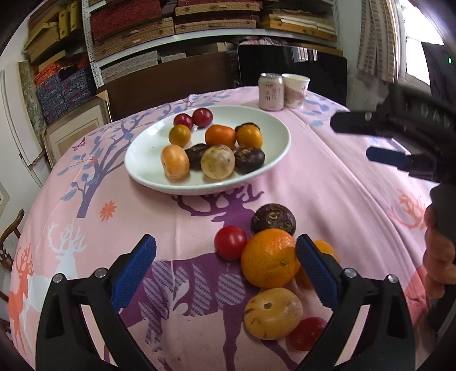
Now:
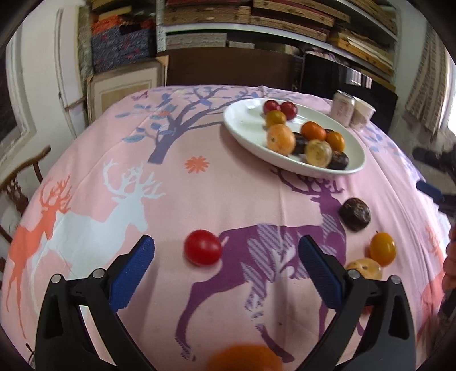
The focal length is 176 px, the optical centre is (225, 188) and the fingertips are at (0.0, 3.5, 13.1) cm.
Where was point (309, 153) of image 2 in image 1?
[203, 168]
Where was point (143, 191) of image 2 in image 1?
[74, 246]
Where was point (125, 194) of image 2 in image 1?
[63, 251]
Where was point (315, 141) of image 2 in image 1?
[210, 149]
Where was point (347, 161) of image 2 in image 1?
[261, 156]
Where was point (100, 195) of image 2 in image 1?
[48, 256]
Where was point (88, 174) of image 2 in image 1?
[39, 239]
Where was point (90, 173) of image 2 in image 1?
[41, 238]
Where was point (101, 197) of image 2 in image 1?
[49, 258]
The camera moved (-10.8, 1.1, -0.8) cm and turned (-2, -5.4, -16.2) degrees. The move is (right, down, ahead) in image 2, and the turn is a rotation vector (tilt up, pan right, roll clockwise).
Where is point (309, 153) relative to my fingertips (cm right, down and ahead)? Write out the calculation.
In image 1: (203, 168)
Lens distortion: too large to triangulate
Estimated depth ≈ 20.9 cm
Right of the camera ≈ 11.1 cm
Down from the camera ≈ -4.5 cm
From the fingertips = (right, down, depth) − fingertips = (11.1, -4.5, 20.9) − (0.0, 3.5, 13.1) = (11.1, -8.0, 7.8) cm
Would closing now pinch that exact spot? no
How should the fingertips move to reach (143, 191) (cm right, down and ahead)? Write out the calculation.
In image 1: (74, 246)
Lens distortion: too large to triangulate
Estimated depth ≈ 19.3 cm
Right of the camera ≈ -9.7 cm
Down from the camera ≈ 0.4 cm
From the fingertips = (right, down, depth) − fingertips = (-9.7, 0.4, 19.3) − (0.0, 3.5, 13.1) = (-9.7, -3.1, 6.2) cm
Would closing now pinch that exact spot? no
